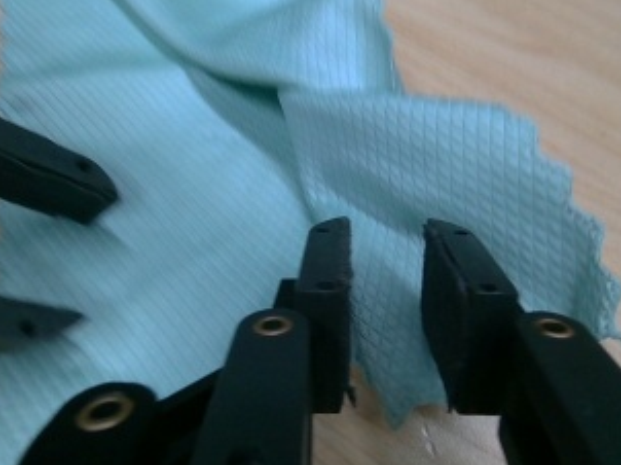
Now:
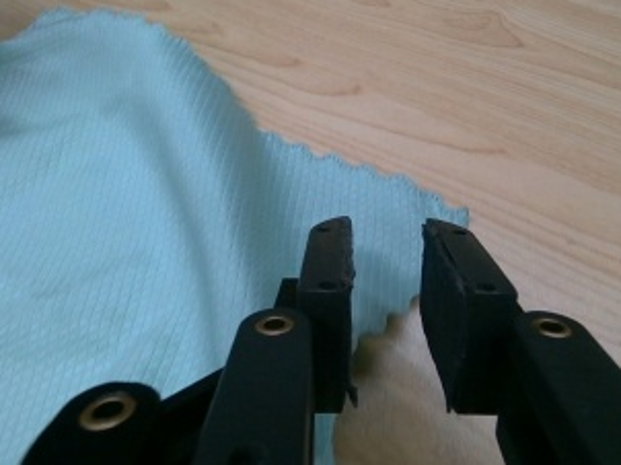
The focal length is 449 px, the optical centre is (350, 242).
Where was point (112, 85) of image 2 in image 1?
out of view
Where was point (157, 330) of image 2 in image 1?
[213, 151]
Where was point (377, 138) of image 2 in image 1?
[433, 22]
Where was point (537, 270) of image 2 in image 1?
[572, 153]
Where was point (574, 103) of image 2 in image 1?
[617, 23]
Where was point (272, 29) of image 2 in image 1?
out of view
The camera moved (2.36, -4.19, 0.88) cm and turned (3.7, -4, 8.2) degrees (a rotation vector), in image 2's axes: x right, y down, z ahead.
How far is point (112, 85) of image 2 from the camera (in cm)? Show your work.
Same point in image 1: out of view, so can't triangulate
Depth by eye ≈ 20.0 cm
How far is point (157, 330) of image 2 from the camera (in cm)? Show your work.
Same point in image 1: (213, 151)
Lens distortion: small
With the camera's turn undone = (213, 151) rotated by (-3.7, 4, -8.2) degrees = (239, 200)
Parallax in y = 200 − 330 = -130 px
Pixels from centre = 200 − 242 = -42 px
Depth = (focal length × move down − pixels from centre × move ahead) / parallax = (449 × (-4.19) − (-42) × 0.88) / (-130) = (-1881.31 − (-36.96)) / (-130) = -1844.35 / (-130) = 14.2 cm
